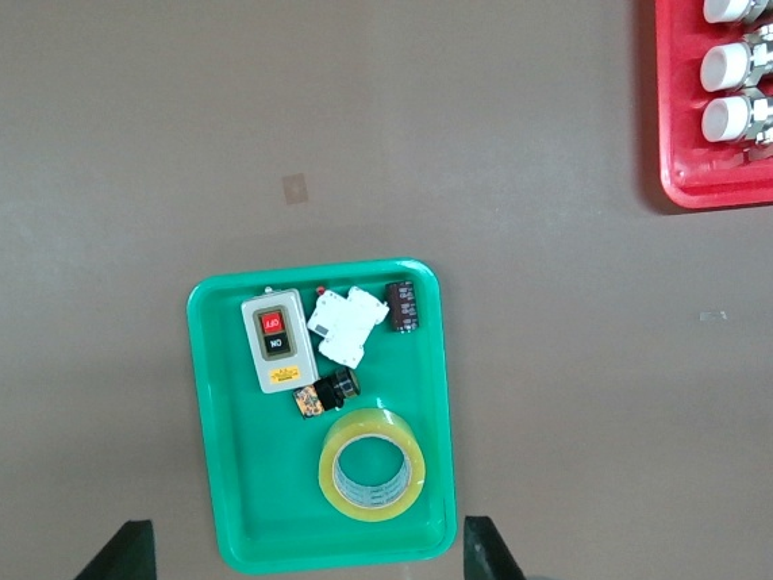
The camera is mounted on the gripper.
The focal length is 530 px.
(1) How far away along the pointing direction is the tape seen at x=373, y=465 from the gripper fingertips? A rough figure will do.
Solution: Ignoring sideways offset, the tape seen at x=373, y=465 is ahead of the fingertips along the tool axis by 42 cm.
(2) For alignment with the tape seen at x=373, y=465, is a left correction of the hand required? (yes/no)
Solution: No.
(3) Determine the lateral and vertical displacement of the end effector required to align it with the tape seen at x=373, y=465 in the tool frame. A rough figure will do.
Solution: The alignment correction needed for the tape seen at x=373, y=465 in gripper coordinates is 4 cm right and 13 cm down.
